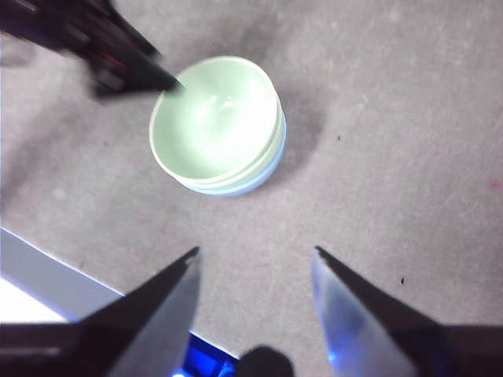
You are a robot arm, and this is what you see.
### Which side would I find the top green bowl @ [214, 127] on relative to my fingers, left or right?
That's left.

### How far should the end effector advance along its axis to be level with the top green bowl, in centimeters?
I'd say 29.1 centimeters.

